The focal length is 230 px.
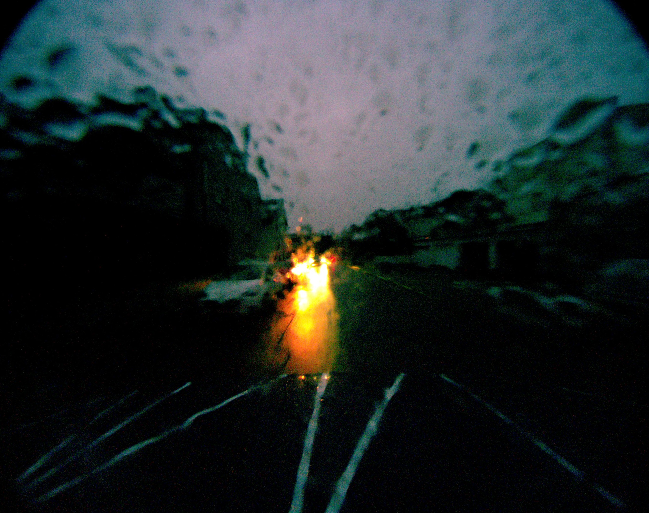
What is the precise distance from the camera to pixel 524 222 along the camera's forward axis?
2079cm

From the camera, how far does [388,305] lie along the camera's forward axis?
25.1ft

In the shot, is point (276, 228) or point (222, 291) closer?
point (222, 291)

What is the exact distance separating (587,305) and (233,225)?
15.4 meters

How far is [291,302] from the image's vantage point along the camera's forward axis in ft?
28.1

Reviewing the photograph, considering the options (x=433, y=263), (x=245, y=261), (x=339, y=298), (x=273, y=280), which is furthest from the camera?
(x=433, y=263)

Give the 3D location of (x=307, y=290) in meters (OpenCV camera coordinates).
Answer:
(-0.94, 1.55, 11.37)

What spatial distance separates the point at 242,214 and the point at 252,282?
11701mm

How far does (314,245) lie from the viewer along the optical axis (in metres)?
75.9

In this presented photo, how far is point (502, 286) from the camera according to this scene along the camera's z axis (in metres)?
11.0

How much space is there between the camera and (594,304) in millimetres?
3951

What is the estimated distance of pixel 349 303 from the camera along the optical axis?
832 cm

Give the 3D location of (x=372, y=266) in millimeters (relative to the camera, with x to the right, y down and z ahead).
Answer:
(5047, 773, 24340)

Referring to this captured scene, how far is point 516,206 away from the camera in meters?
21.3

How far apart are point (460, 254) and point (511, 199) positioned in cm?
1046

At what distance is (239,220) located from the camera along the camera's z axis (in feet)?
52.1

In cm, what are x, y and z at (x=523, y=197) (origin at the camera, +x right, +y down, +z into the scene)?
(1800, -558, 2072)

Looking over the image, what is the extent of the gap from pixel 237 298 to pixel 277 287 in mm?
2166

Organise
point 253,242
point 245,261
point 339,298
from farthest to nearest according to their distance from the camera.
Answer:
1. point 253,242
2. point 245,261
3. point 339,298

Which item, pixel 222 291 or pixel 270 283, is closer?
pixel 222 291

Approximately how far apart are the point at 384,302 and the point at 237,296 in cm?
501

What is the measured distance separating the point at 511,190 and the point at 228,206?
25.2 m

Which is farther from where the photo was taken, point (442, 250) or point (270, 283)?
point (442, 250)
